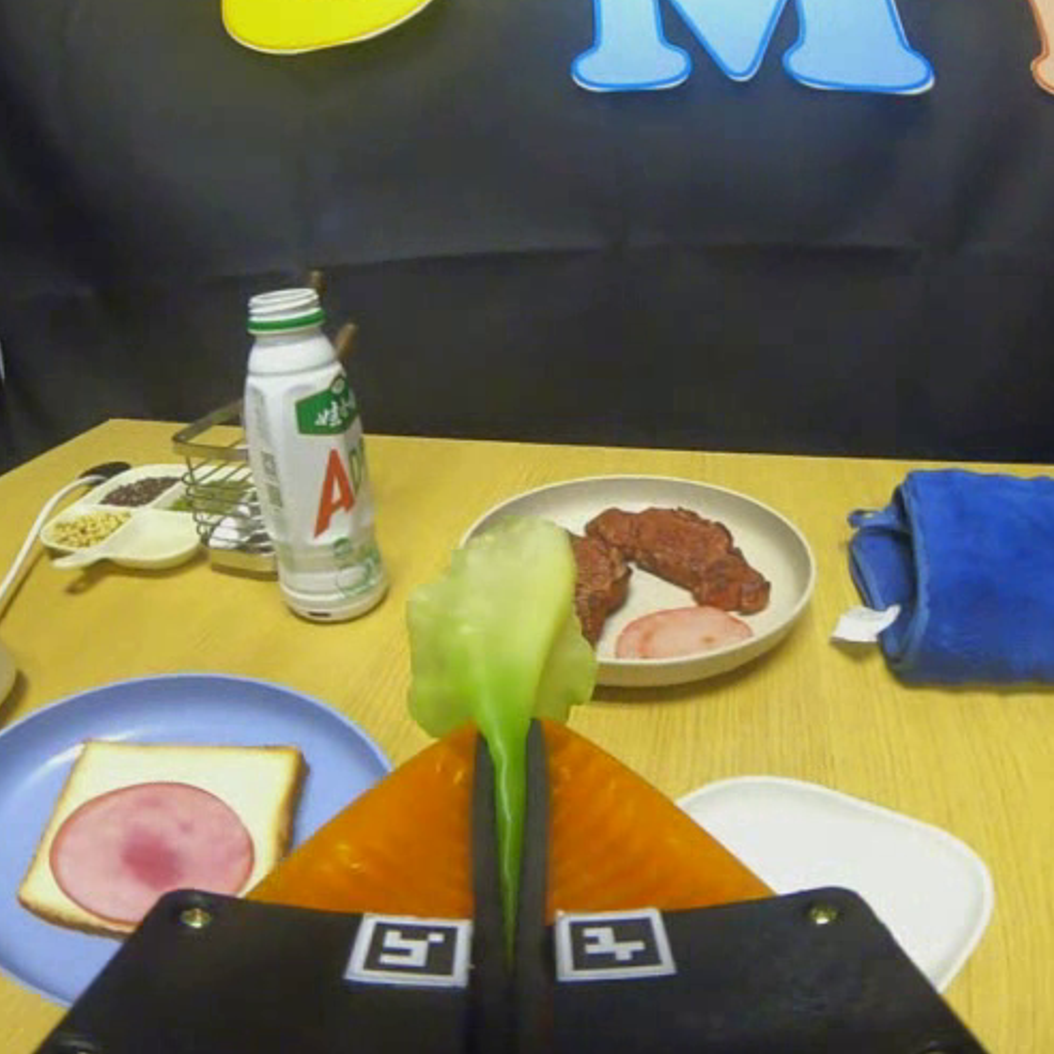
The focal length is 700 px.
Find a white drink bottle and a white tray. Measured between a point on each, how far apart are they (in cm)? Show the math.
White drink bottle: pixel (313, 460), depth ≈ 36.5 cm
White tray: pixel (849, 866), depth ≈ 19.5 cm
Gap across the image ≈ 28.9 cm
Depth gap = 36.5 - 19.5 = 17.0 cm
Total distance = √(gap across the image² + depth gap²) = √(28.9² + 17.0²) = 33.5 cm
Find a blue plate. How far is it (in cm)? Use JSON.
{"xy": [16, 783], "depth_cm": 21.9}
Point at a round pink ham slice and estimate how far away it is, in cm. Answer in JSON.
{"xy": [155, 849], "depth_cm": 19.0}
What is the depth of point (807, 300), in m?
0.632
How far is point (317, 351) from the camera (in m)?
0.358
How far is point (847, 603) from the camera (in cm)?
38.7
